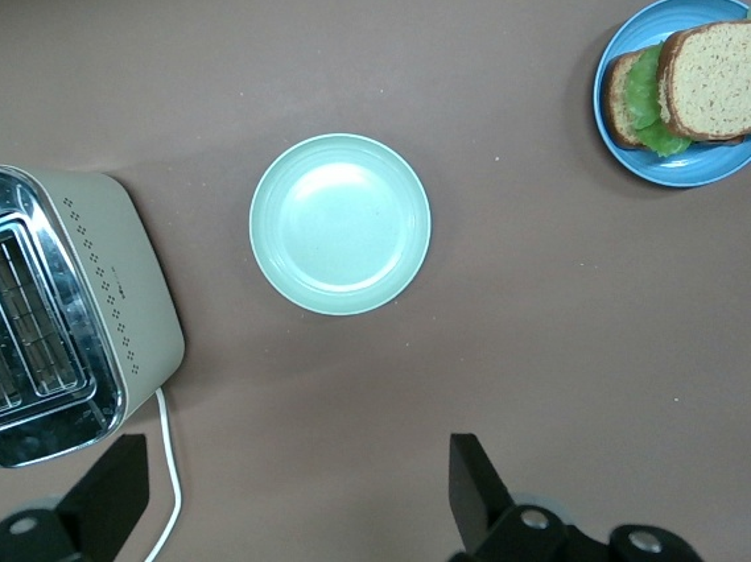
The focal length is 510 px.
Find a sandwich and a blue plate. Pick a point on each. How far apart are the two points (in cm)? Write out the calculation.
Sandwich: pixel (698, 81), depth ≈ 48.3 cm
Blue plate: pixel (698, 166), depth ≈ 55.2 cm
Difference across the image ≈ 8.6 cm
Depth difference = 55.2 - 48.3 = 6.9 cm
Distance = √(difference across the image² + depth difference²) = √(8.6² + 6.9²) = 11.0 cm
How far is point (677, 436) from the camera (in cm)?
59.9
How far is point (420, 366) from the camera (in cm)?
59.9
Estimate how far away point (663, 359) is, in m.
0.589
